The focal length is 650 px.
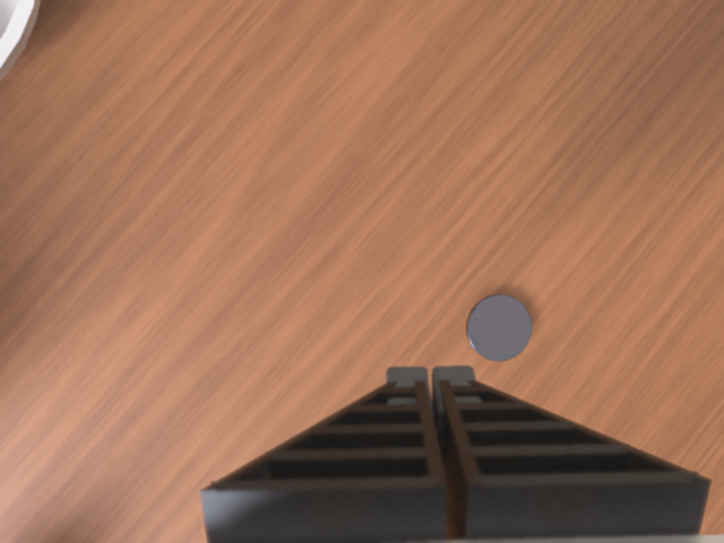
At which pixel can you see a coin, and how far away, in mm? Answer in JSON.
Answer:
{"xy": [499, 327], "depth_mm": 189}

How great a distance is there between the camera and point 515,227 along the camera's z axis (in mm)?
191

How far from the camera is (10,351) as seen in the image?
0.572ft

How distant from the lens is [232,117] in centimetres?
17.9

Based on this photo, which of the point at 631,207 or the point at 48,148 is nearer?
the point at 48,148

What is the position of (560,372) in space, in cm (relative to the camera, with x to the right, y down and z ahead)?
(6.0, 3.1, 19.4)

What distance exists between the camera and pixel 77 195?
0.574 feet

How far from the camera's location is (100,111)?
0.574 ft

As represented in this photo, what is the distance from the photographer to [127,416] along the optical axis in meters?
0.179

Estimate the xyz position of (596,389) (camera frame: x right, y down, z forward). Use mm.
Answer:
(72, 36, 196)

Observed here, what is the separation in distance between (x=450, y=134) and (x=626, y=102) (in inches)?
2.22

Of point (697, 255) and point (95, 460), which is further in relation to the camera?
point (697, 255)

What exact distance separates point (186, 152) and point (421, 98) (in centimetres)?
6.7

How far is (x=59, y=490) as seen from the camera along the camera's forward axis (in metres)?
0.177

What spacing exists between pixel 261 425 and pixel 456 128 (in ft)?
0.333

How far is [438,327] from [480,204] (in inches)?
1.51

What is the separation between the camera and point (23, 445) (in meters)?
0.176
